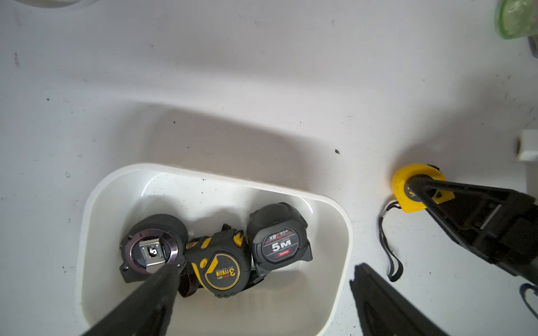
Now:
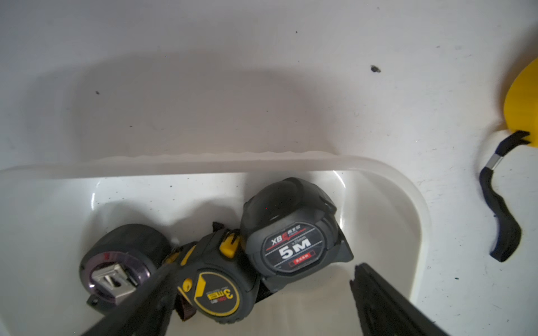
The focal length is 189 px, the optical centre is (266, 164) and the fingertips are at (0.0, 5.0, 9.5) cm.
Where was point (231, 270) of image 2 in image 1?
[238, 254]
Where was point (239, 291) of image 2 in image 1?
[240, 271]
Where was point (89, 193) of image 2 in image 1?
[142, 185]
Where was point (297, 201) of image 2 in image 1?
[288, 215]
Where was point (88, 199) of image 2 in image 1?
[141, 190]
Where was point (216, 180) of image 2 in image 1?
[234, 195]
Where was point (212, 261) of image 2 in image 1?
[227, 246]
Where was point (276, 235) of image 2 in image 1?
[273, 234]
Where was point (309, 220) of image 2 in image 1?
[294, 227]
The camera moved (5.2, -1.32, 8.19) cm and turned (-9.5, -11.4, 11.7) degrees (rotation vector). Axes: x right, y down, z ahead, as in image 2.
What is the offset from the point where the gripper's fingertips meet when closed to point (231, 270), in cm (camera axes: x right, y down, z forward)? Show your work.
In image 1: (238, 254)
Lens distortion: small
Without the rotation = (238, 254) rotated by (9.5, 11.4, -11.7) degrees = (291, 218)
Disparity in x = 291 − 231 = 60 px
Pixels from centre = 291 − 266 = 25 px
Depth = (focal length × move right − pixels from centre × move ahead) ÷ disparity = (189 × 5.2 − 25 × 8.19) ÷ 60 = (982.8 − 204.75) ÷ 60 = 778.05 ÷ 60 = 13.0 cm
Right of the camera ≈ -2.4 cm
Down from the camera ≈ 6.8 cm
From the fingertips = (right, down, depth) − fingertips = (-2.4, 6.8, 13.0) − (0.0, 5.0, 9.5) = (-2.4, 1.8, 3.5) cm
Between the fingers? no
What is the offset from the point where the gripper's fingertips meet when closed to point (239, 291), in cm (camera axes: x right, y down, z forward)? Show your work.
In image 1: (240, 271)
Lens distortion: small
Without the rotation = (240, 271) rotated by (9.5, 11.4, -11.7) degrees = (296, 232)
Disparity in y = 232 − 291 = -59 px
Pixels from centre = 232 − 164 = 68 px
Depth = (focal length × move down − pixels from centre × move ahead) ÷ disparity = (189 × (-1.32) − 68 × 8.19) ÷ (-59) = (-249.48 − 556.92) ÷ (-59) = -806.4 ÷ (-59) = 13.7 cm
Right of the camera ≈ -1.9 cm
Down from the camera ≈ 8.7 cm
From the fingertips = (right, down, depth) − fingertips = (-1.9, 8.7, 13.7) − (0.0, 5.0, 9.5) = (-1.9, 3.7, 4.2) cm
Between the fingers? no
